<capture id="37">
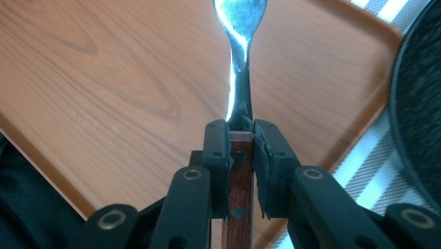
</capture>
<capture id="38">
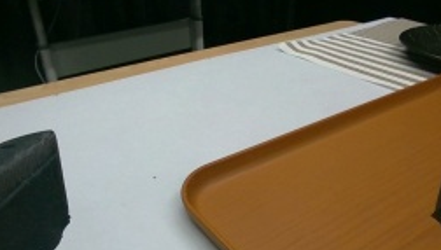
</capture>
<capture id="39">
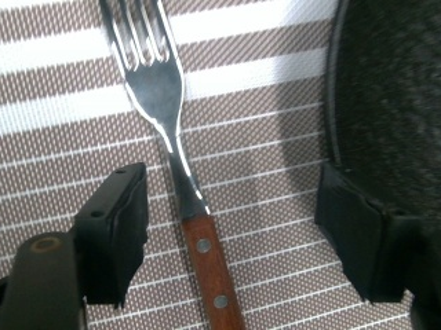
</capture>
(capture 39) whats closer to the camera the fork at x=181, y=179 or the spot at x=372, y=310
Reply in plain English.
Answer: That would be the fork at x=181, y=179.
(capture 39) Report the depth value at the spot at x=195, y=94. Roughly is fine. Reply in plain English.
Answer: Its depth is about 12 centimetres.
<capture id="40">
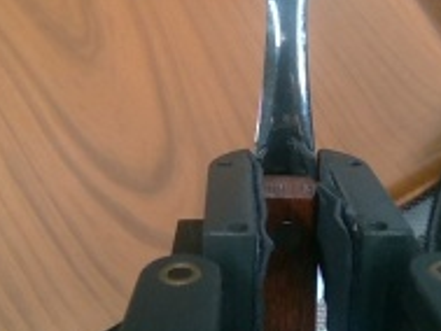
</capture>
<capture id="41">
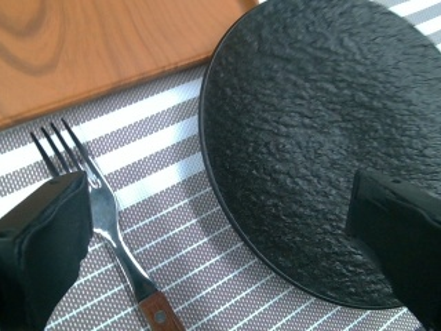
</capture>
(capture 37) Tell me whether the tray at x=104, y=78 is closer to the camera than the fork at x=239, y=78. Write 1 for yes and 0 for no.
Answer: 0
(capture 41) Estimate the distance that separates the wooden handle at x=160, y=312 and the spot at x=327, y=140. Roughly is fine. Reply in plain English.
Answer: They're about 15 centimetres apart.
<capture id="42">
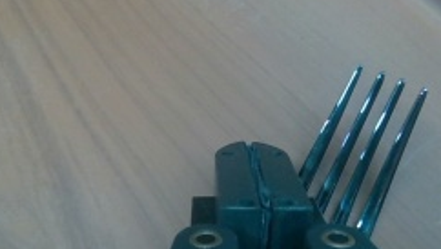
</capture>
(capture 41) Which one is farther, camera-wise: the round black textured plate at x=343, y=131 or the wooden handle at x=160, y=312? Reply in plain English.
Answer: The round black textured plate is more distant.
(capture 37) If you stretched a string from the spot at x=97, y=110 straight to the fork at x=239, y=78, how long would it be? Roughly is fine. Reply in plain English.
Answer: Just about 17 centimetres.
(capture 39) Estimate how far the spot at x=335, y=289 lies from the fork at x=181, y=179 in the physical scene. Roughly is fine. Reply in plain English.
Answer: Somewhere around 9 centimetres.
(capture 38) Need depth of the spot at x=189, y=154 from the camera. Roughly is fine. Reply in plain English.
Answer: Roughly 30 centimetres from the viewpoint.
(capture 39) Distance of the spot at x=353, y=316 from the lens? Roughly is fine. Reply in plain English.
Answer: About 15 centimetres from the camera.
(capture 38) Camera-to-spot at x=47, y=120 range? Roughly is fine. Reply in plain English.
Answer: About 36 centimetres.
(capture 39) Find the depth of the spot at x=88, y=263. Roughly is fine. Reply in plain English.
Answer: Depth: 7 centimetres.
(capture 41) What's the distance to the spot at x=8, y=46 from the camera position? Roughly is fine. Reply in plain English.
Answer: It's about 16 centimetres away.
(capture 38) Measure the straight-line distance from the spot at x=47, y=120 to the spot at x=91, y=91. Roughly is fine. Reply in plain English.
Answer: My estimate is 7 centimetres.
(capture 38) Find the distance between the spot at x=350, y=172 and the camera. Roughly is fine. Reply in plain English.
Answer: About 27 centimetres.
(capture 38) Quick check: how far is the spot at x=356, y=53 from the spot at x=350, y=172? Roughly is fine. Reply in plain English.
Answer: Just about 30 centimetres.
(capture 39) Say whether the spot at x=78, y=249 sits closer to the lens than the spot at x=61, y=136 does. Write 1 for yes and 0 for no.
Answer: 1
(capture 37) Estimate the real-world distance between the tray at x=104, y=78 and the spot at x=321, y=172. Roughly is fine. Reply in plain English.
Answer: It comes to 21 centimetres.
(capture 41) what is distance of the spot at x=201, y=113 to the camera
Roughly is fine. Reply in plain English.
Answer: It's about 17 centimetres away.
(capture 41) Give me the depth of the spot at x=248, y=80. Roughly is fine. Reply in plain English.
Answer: 19 centimetres or so.
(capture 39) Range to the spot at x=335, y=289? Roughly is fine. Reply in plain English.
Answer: Its depth is about 15 centimetres.
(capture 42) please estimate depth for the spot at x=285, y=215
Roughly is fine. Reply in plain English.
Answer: The camera is 7 centimetres from the spot at x=285, y=215.
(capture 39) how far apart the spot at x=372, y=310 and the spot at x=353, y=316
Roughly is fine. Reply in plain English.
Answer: Around 1 centimetre.
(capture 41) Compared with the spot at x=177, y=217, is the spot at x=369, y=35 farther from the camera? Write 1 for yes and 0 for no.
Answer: 1
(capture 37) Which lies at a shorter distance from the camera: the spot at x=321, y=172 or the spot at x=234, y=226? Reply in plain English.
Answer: The nearer one is the spot at x=321, y=172.
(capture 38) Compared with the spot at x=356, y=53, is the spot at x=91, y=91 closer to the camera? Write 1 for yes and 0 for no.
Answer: 1
